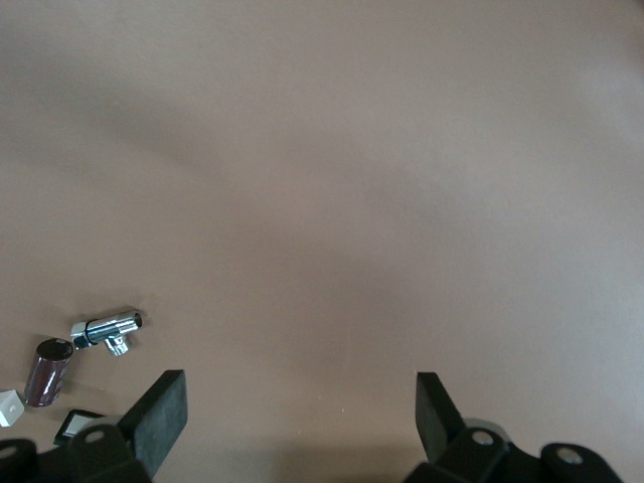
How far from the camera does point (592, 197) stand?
389mm

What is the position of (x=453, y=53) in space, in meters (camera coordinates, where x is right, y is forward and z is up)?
(0.106, 0.320, 0.159)

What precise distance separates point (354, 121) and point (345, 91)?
2.5 cm

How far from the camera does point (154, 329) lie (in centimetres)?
38.5

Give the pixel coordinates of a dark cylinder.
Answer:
(46,371)

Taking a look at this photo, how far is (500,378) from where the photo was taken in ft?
1.547

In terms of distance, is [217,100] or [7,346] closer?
[217,100]

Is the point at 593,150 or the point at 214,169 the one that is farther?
the point at 593,150

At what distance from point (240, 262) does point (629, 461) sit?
2.094 feet

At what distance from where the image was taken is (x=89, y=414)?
0.413 m

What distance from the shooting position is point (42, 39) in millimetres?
281

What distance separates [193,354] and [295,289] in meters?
0.128

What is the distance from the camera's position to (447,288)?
1.345ft

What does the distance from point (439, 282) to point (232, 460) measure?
32.5 cm

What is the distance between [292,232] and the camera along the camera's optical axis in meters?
0.364

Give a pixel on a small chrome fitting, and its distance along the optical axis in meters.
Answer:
(107, 330), 0.357 meters

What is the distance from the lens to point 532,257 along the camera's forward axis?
40.8 cm

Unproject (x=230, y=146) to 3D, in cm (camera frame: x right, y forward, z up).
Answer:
(-7.9, 32.7, 8.3)
